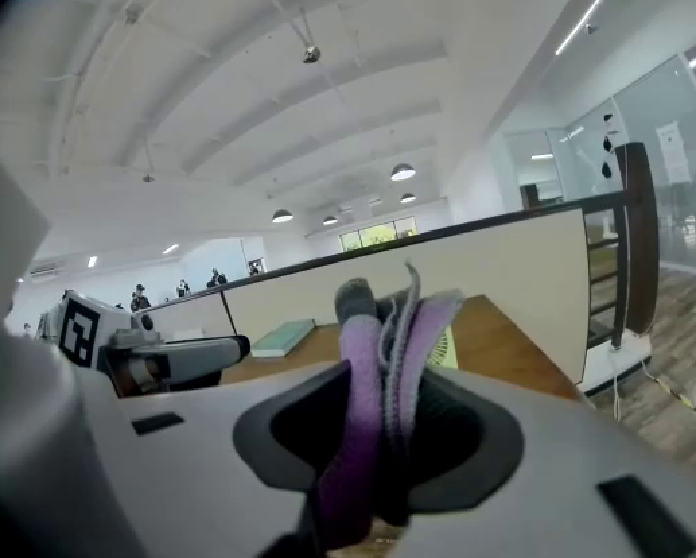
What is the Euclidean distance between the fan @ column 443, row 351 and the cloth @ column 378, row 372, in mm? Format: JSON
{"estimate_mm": 323}
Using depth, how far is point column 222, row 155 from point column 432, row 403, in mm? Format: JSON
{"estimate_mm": 5203}
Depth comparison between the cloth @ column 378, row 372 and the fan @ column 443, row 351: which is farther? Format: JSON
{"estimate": "fan"}
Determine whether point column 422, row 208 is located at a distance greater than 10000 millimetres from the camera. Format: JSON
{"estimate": false}
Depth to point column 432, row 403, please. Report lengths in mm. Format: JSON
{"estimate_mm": 75}
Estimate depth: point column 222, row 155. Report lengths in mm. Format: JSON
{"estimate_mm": 3635}
